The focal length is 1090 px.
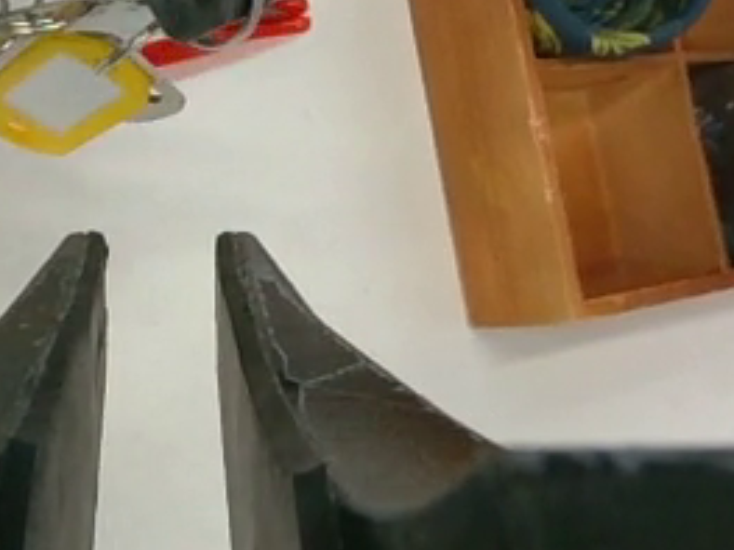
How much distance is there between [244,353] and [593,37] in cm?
30.1

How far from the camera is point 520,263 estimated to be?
1.284 feet

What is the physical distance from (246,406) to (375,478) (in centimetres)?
2.6

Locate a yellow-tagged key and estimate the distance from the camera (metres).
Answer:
(48, 93), 0.178 metres

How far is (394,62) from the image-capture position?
405 mm

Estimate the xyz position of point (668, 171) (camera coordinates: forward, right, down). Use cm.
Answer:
(44.4, 11.4, -4.1)

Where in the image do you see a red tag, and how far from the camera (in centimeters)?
(246, 26), 15.3 centimeters

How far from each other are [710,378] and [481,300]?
0.477 feet

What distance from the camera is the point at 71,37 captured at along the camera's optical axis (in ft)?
0.55

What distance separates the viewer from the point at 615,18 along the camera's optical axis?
414mm

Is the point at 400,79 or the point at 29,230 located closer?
the point at 29,230

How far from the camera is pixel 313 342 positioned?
10.5 centimetres

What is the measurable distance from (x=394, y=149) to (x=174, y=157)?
0.307 ft

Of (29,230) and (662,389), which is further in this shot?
(662,389)

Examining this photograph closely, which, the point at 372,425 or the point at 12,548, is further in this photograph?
the point at 372,425

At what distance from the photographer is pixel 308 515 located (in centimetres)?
6.0

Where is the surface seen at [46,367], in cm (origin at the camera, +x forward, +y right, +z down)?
(9.3, -2.8, 0.8)

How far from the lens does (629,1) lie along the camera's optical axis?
1.375 ft

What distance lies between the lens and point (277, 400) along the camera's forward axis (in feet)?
0.29
